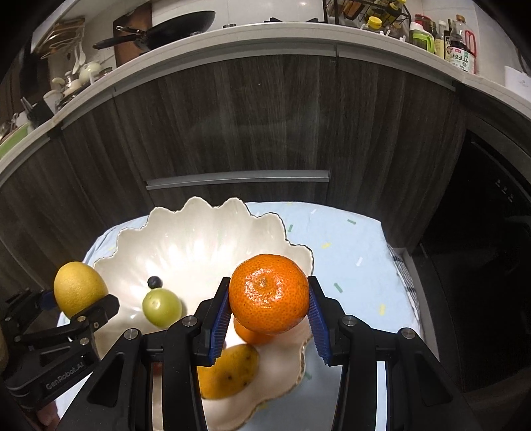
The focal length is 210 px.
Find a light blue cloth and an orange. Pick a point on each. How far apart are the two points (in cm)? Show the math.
Light blue cloth: pixel (354, 270), depth ≈ 25.2 cm
Orange: pixel (268, 287), depth ≈ 9.4 cm
Offset across the image ≈ 11.8 cm
Depth offset = 25.2 - 9.4 = 15.8 cm
Distance = sqrt(offset across the image^2 + depth offset^2) = sqrt(11.8^2 + 15.8^2) = 19.7 cm
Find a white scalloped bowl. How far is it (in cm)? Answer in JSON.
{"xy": [194, 246], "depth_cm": 27.5}
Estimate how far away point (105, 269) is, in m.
0.210
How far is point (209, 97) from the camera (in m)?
0.398
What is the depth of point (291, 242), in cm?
29.8
